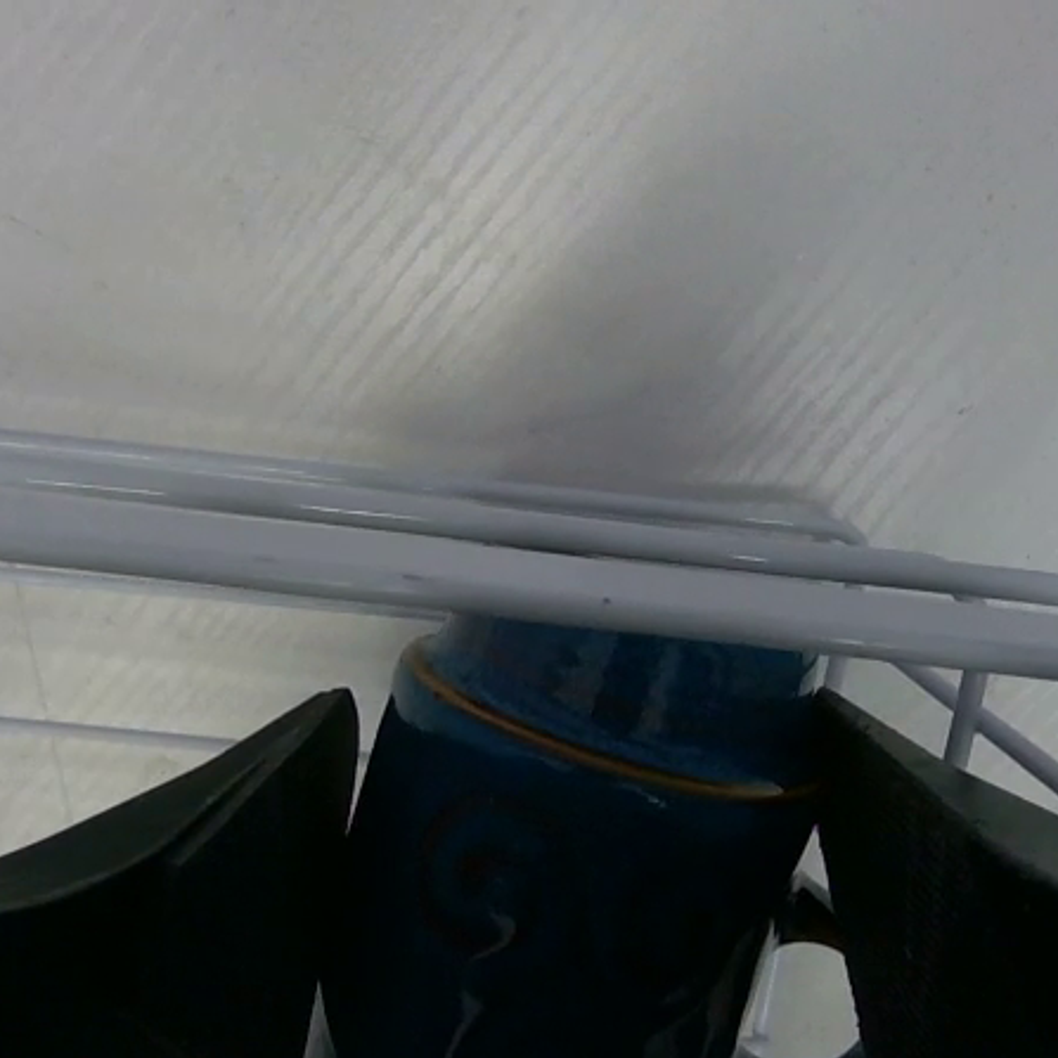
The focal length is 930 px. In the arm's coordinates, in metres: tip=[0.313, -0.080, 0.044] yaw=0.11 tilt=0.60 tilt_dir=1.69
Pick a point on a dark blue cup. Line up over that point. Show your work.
Dark blue cup: at (583, 810)
Where the gripper would land: (575, 694)
Error right in the image ~ 0.001 m
Error up in the image ~ 0.003 m
Image right, in the arm's axes = (cos(yaw), sin(yaw)) = (cos(0.11), sin(0.11)) = (0.994, 0.110)
Image up, in the arm's axes = (-sin(yaw), cos(yaw)) = (-0.110, 0.994)
Move = error right * image right + error up * image up = 0.001 * (0.994, 0.110) + 0.003 * (-0.110, 0.994) = (0.001, 0.003) m
New position = tip + move = (0.313, -0.080) + (0.001, 0.003) = (0.314, -0.077) m
Distance to move = sqrt(0.001**2 + 0.003**2) = 0.003 m
Lined up already (within 0.02 m)? 0.003 < 0.02, so yes
